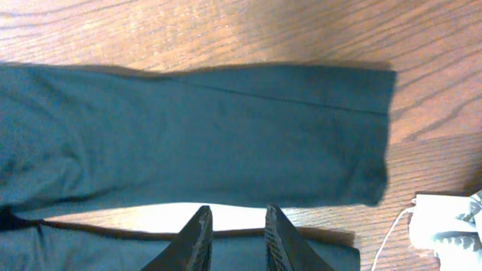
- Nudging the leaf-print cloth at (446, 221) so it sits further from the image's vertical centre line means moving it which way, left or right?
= right
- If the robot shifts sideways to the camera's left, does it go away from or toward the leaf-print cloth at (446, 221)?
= away from
